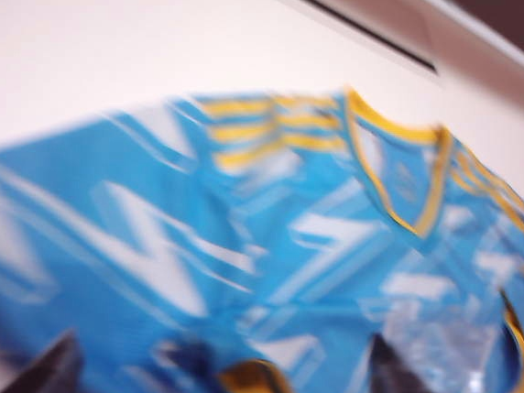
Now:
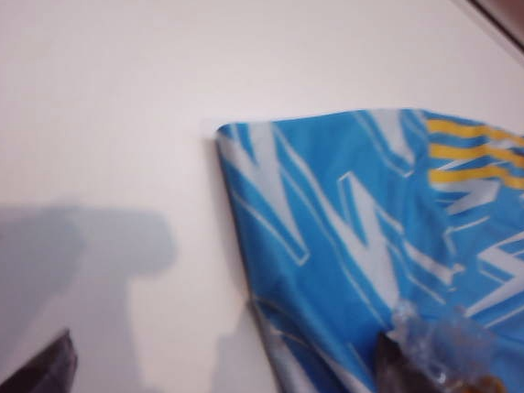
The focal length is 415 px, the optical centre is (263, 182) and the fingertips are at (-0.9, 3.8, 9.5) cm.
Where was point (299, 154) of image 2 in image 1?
[33, 180]
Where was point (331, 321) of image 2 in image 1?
[98, 350]
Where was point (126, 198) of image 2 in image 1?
out of view
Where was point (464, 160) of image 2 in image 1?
[259, 137]
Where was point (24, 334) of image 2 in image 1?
out of view
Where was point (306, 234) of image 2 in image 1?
[50, 266]
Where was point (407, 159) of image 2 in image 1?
[187, 152]
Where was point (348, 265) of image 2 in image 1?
[126, 283]
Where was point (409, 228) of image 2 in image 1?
[199, 223]
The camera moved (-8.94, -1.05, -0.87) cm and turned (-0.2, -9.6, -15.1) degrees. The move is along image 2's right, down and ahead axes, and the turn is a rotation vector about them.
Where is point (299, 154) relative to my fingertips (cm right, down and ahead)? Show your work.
Same point in image 1: (33, 180)
Lens distortion: small
Without the rotation = (33, 180) rotated by (0.2, 9.6, 15.1) degrees = (124, 132)
Parallax in x = 124 - 299 = -175 px
Pixels from centre = 124 - 263 = -139 px
Depth = (focal length · move right - pixels from centre · move ahead) / parallax = (415 · (-8.94) - (-139) · (-0.87)) / (-175) = (-3710.1 - 120.93) / (-175) = -3831.03 / (-175) = 21.9 cm
Right of the camera = (x - centre x) · depth / focal length = (299 - 263) · 21.9 / 415 = 1.9 cm
Down from the camera = (y - centre y) · depth / focal length = (154 - 182) · 21.9 / 415 = -1.5 cm
Offset = (right, down, depth) - fingertips = (1.9, -1.5, 21.9) - (-0.9, 3.8, 9.5) = (2.8, -5.3, 12.4) cm
Between the fingers? no
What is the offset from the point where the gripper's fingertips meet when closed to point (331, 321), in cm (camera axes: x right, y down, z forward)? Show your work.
Same point in image 1: (98, 350)
Lens distortion: small
Without the rotation = (98, 350) rotated by (0.2, 9.6, 15.1) degrees = (139, 302)
Parallax in x = 139 - 331 = -192 px
Pixels from centre = 139 - 263 = -124 px
Depth = (focal length · move right - pixels from centre · move ahead) / parallax = (415 · (-8.94) - (-124) · (-0.87)) / (-192) = (-3710.1 - 107.88) / (-192) = -3817.98 / (-192) = 19.9 cm
Right of the camera = (x - centre x) · depth / focal length = (331 - 263) · 19.9 / 415 = 3.3 cm
Down from the camera = (y - centre y) · depth / focal length = (321 - 182) · 19.9 / 415 = 6.7 cm
Offset = (right, down, depth) - fingertips = (3.3, 6.7, 19.9) - (-0.9, 3.8, 9.5) = (4.2, 2.9, 10.4) cm
Between the fingers? no
